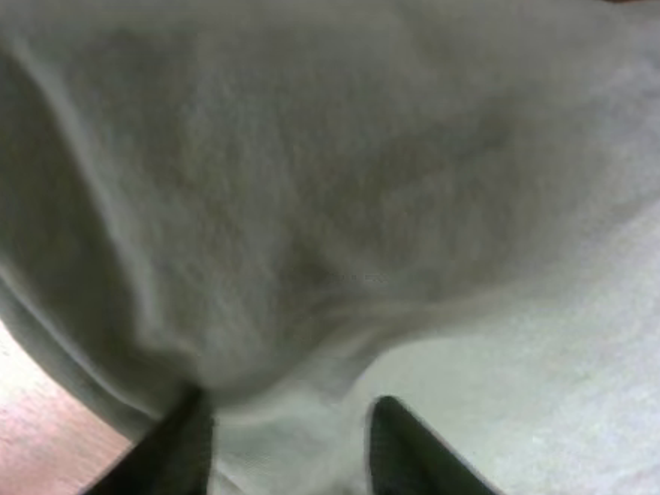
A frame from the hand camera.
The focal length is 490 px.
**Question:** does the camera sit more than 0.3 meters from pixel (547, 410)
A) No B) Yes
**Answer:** A

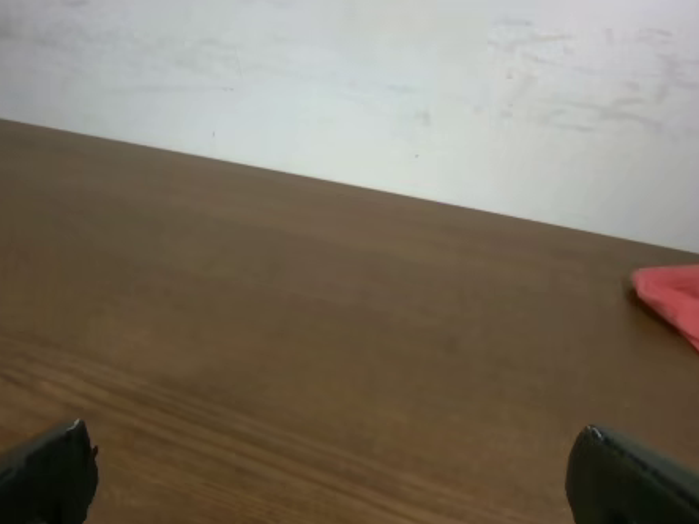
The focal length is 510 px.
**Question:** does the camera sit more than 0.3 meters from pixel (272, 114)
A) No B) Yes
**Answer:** B

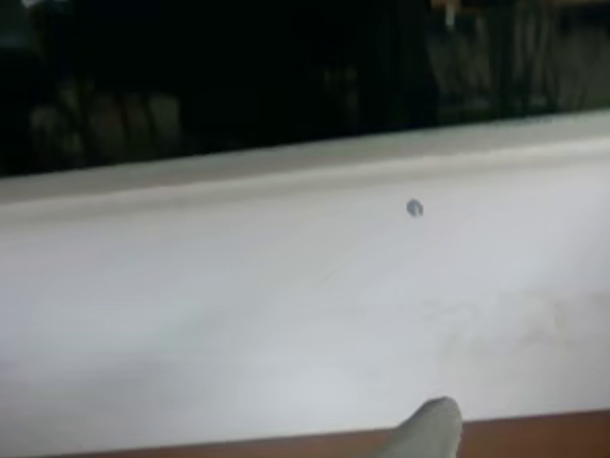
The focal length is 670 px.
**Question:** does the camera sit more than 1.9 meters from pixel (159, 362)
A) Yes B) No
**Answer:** B

